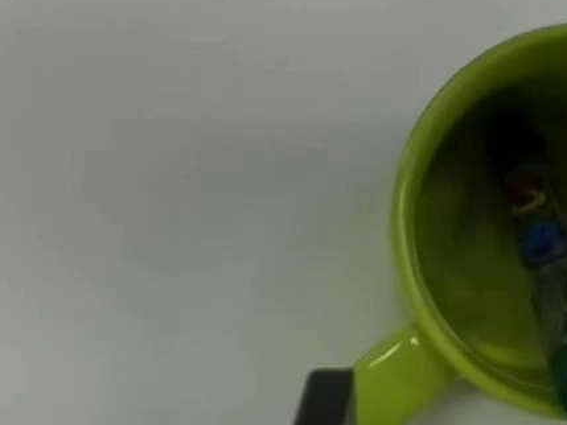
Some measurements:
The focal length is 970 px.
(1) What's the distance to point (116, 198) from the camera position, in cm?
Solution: 30.0 centimeters.
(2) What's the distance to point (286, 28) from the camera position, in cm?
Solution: 30.1 centimeters.
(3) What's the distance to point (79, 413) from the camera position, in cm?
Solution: 29.6 centimeters.
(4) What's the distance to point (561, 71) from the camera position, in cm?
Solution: 23.3 centimeters.
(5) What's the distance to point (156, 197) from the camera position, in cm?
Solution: 29.9 centimeters.
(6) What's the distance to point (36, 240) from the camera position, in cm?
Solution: 30.2 centimeters.
